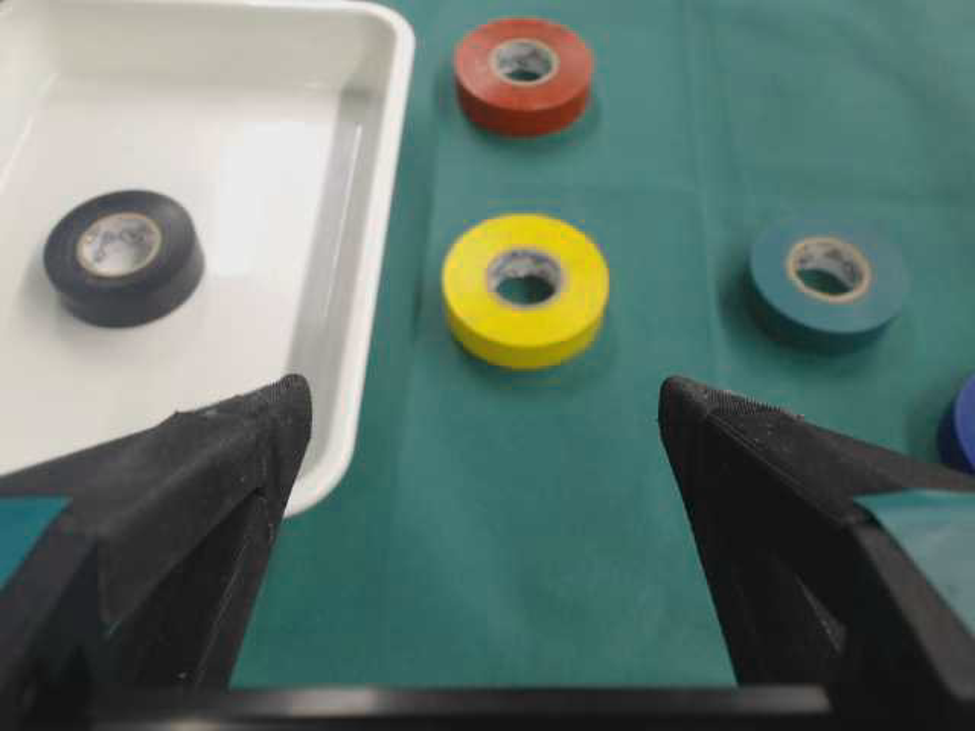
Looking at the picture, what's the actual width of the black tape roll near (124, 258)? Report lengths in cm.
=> 6 cm
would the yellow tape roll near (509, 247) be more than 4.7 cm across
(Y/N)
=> Y
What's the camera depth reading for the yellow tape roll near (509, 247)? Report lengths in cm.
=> 45 cm
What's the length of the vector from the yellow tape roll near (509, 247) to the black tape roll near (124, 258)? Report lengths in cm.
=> 18 cm
